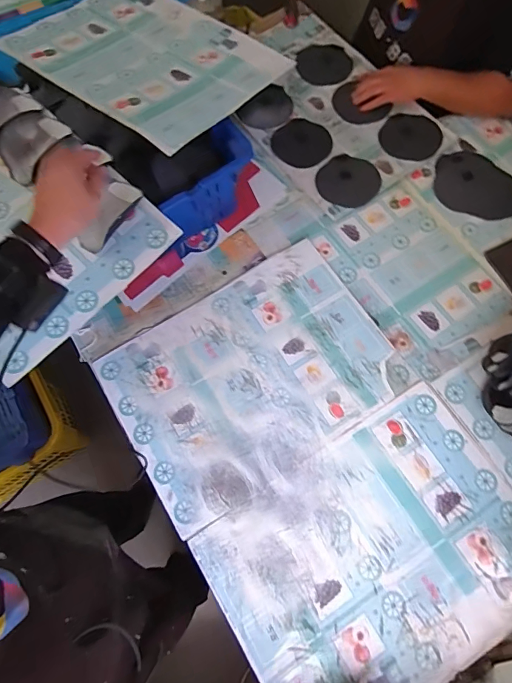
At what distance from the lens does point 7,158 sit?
0.78 meters

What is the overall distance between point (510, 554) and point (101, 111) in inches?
43.32

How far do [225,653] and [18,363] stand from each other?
1330 millimetres

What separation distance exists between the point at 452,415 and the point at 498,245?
1.342 ft

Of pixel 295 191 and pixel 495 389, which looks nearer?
pixel 495 389

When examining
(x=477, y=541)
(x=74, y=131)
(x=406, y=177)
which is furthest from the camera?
(x=406, y=177)

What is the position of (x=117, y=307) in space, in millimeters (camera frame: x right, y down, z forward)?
(-305, -74, 897)

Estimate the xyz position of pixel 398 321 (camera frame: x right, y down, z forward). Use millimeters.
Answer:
(300, -43, 860)

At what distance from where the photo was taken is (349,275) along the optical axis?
2.946 ft

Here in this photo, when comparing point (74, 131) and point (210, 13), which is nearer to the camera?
point (74, 131)

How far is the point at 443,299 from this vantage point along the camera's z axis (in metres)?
0.87

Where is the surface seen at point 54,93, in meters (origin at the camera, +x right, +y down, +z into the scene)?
(-0.425, -0.525, 0.862)

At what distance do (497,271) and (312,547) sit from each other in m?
0.69

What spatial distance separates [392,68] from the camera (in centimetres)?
103.6

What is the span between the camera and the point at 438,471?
75.0cm

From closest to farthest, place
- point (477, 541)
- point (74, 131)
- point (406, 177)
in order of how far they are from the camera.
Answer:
point (477, 541), point (74, 131), point (406, 177)

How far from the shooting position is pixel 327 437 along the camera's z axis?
0.78 meters

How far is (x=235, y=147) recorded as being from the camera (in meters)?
0.78

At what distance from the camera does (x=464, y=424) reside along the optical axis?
0.78 m

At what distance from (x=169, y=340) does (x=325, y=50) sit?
0.94 metres

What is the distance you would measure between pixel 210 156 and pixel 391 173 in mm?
448

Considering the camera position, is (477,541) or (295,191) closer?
(477,541)

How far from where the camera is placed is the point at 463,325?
847 millimetres
